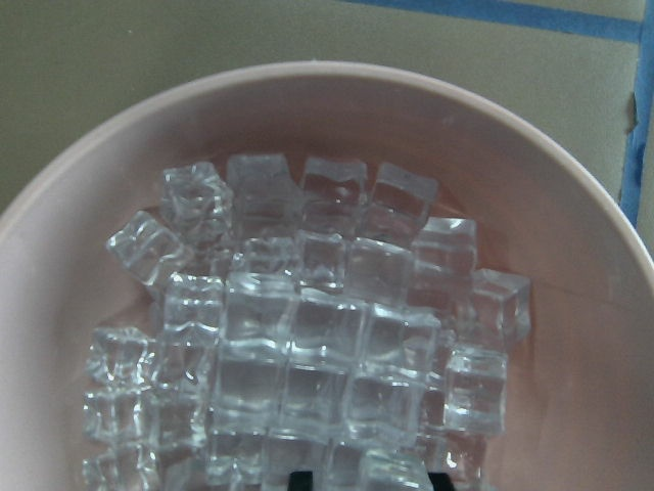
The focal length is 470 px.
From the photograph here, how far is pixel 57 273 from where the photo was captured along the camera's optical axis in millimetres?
143

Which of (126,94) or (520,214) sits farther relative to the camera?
(126,94)

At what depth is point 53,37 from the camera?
0.204 metres

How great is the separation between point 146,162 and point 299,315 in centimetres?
7.0

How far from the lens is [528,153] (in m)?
0.129

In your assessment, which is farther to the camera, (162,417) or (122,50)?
(122,50)

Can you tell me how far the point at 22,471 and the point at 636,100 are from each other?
0.940 feet

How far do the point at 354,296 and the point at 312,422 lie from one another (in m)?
0.046

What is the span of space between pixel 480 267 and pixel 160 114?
0.409 ft

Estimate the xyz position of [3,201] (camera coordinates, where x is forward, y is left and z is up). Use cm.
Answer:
(20.5, 14.2, 1.9)

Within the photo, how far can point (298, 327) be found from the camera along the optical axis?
0.164 m

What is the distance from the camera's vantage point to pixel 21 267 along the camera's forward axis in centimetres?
12.6

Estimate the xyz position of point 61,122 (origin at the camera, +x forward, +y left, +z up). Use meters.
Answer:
(0.206, 0.116, 0.053)

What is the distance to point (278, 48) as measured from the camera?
8.28 inches

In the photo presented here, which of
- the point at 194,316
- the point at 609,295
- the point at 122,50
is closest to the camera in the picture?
the point at 609,295

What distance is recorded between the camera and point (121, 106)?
0.207 m

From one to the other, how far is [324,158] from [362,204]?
0.87 inches

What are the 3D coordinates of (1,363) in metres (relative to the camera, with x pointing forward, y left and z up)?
(0.134, 0.093, -0.034)

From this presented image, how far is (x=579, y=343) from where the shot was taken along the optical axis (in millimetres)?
160

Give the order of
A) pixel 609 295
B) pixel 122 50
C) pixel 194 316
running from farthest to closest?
pixel 122 50 > pixel 194 316 > pixel 609 295

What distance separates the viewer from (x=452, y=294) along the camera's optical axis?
177mm

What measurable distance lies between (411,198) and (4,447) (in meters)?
0.151
